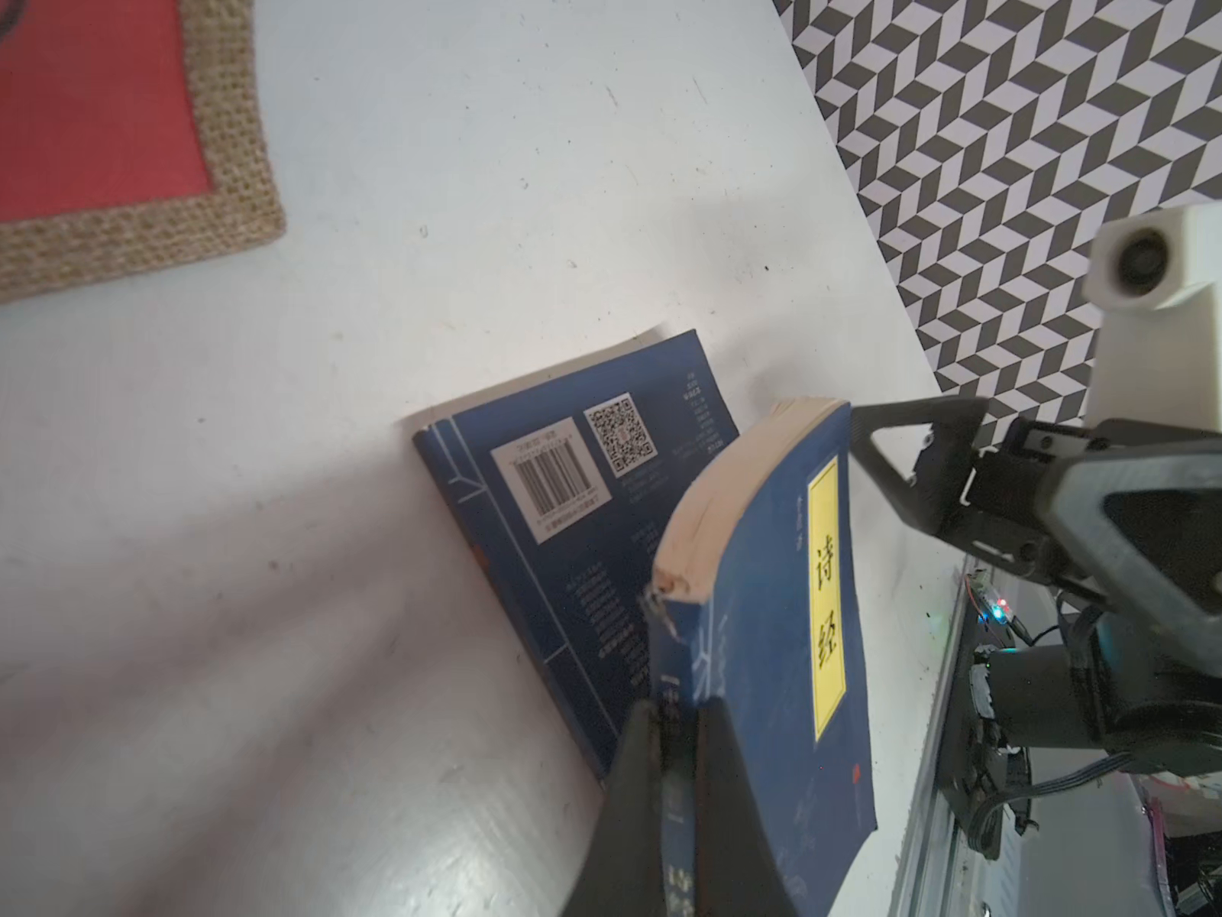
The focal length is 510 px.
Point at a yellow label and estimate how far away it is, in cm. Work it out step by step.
Location: (829, 679)
Edges: (821, 470), (829, 721)
Span in the image = sqrt((829 - 821)**2 + (721 - 470)**2) = 251 px
True span ~ 7.7 cm
Depth = focal length * true span / span in the image = 510 * 7.7 / 251 = 15.6 cm
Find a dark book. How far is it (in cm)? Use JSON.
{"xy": [564, 466], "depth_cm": 17.7}
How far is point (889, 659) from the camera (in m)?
0.33
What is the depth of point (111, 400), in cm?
11.1
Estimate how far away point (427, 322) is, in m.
0.17
